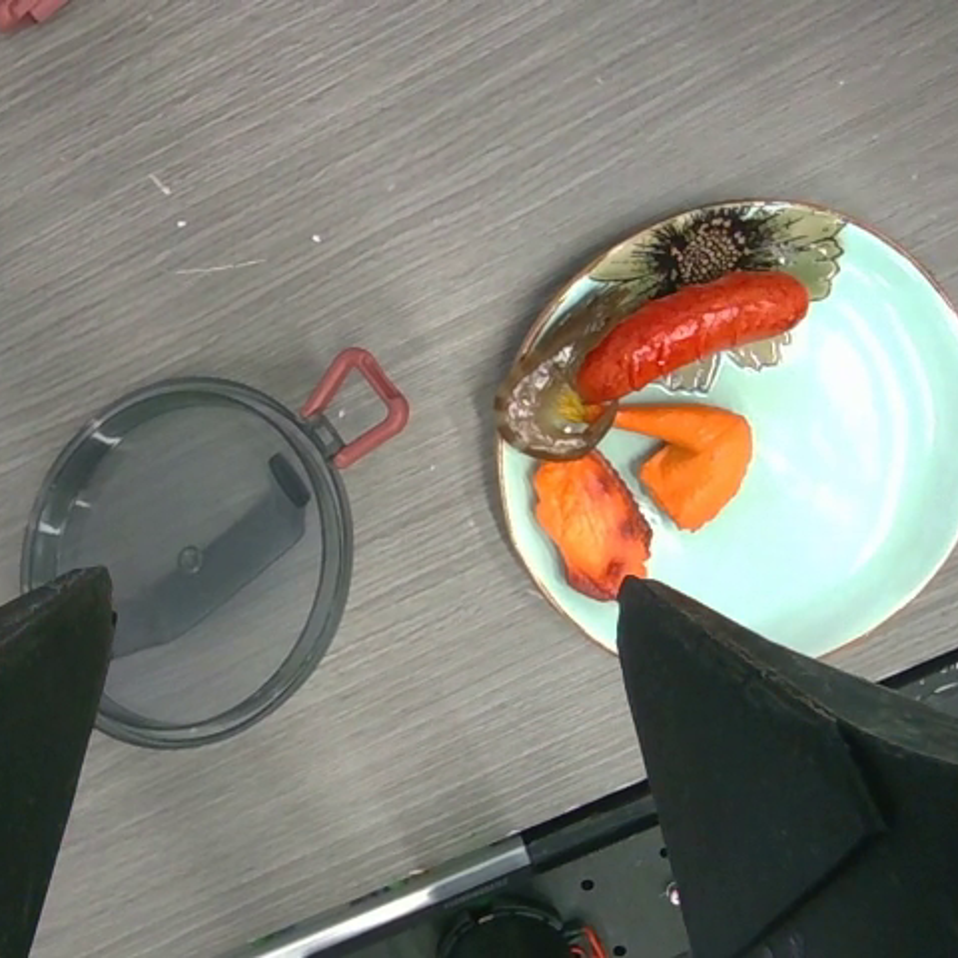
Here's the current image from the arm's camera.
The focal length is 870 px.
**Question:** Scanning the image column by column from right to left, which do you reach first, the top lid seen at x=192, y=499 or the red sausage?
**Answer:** The red sausage.

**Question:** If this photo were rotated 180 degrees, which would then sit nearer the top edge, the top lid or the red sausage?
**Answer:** The top lid.

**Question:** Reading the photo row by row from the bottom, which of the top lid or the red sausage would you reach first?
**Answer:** The top lid.

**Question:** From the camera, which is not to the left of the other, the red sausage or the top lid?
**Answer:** The red sausage.

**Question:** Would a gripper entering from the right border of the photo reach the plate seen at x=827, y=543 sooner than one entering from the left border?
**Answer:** Yes.

